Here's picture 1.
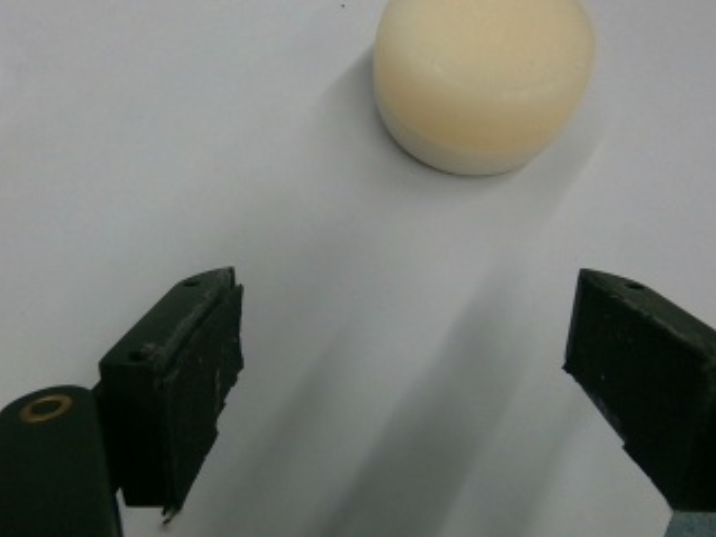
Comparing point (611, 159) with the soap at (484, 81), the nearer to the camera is the soap at (484, 81).
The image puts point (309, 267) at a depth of 149 mm.
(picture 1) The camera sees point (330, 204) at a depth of 158 mm.
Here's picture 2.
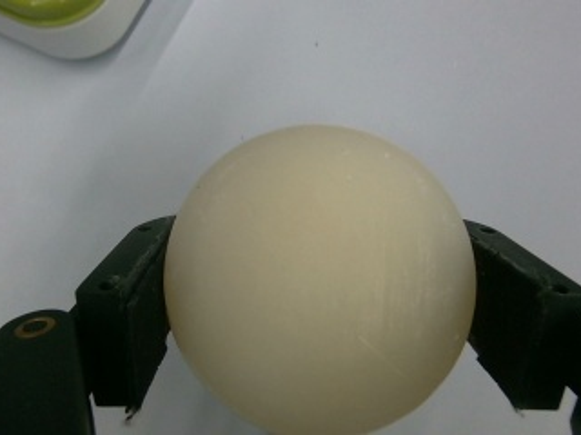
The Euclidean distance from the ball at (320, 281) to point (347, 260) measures 6 mm.
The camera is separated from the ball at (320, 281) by 71 mm.
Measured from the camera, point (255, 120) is 160 mm away.
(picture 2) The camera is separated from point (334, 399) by 70 mm.
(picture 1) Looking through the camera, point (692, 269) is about 154 mm away.
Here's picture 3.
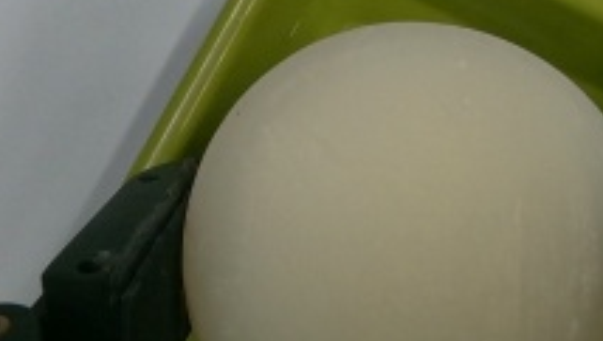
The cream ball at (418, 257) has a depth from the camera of 72 mm.
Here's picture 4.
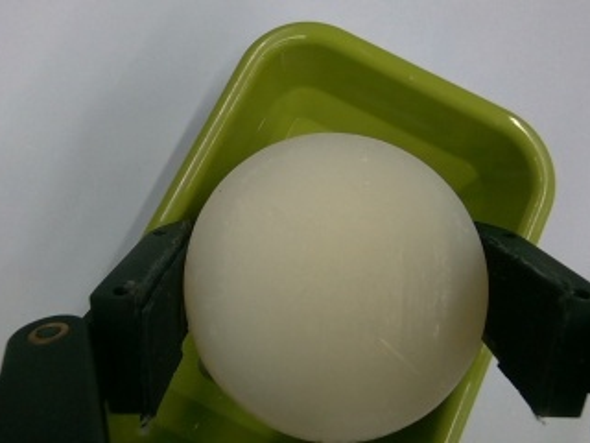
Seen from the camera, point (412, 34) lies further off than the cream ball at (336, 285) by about 83 mm.
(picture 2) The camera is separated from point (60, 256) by 145 mm.
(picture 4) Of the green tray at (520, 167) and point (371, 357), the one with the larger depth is the green tray at (520, 167).
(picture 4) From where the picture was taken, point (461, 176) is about 129 mm away.
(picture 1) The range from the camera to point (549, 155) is 169 mm.
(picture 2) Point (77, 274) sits 144 mm from the camera.
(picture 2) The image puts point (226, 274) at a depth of 73 mm.
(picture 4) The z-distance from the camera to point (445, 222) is 77 mm.
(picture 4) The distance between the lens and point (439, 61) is 154 mm.
